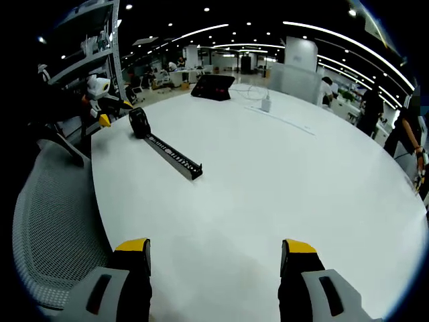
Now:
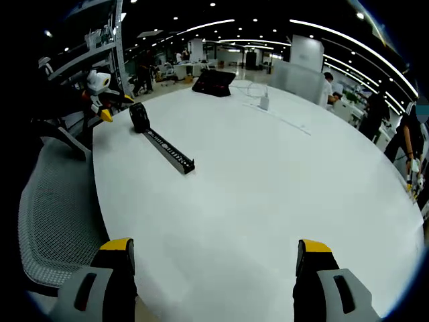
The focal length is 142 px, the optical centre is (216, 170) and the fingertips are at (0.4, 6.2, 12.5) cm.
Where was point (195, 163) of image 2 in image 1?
[202, 168]
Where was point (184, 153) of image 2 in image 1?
[189, 158]
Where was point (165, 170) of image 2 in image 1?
[170, 176]
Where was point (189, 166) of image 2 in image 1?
[196, 171]
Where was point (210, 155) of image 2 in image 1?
[214, 158]
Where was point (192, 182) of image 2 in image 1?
[199, 187]
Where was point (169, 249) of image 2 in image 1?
[175, 253]
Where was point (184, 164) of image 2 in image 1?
[191, 169]
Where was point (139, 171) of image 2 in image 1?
[141, 177]
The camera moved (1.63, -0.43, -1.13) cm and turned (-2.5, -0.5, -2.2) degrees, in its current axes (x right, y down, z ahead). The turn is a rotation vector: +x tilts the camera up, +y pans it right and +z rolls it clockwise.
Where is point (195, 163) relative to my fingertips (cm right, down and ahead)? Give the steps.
In image 1: (202, 168)
Lens distortion: small
Without the rotation = (202, 168) rotated by (2.5, 0.5, 2.2) degrees = (203, 161)
Parallax in x = 203 - 195 = 8 px, too small to triangulate
Estimated depth ≈ 28.3 cm
Right of the camera = (x - centre x) · depth / focal length = (195 - 216) · 28.3 / 142 = -4.2 cm
Down from the camera = (y - centre y) · depth / focal length = (163 - 170) · 28.3 / 142 = -1.4 cm
From the fingertips = (right, down, depth) - fingertips = (-4.2, -1.4, 28.3) - (0.4, 6.2, 12.5) = (-4.6, -7.6, 15.8) cm
Is that point where the fingertips would close? no
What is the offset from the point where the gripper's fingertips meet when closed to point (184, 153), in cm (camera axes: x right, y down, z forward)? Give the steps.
In image 1: (189, 158)
Lens distortion: small
Without the rotation = (189, 158) rotated by (2.5, 0.5, 2.2) degrees = (191, 151)
Parallax in x = 191 - 184 = 7 px, too small to triangulate
Estimated depth ≈ 30.6 cm
Right of the camera ≈ -7.1 cm
Down from the camera ≈ -3.9 cm
From the fingertips = (right, down, depth) - fingertips = (-7.1, -3.9, 30.6) - (0.4, 6.2, 12.5) = (-7.5, -10.1, 18.1) cm
Is that point where the fingertips would close? no
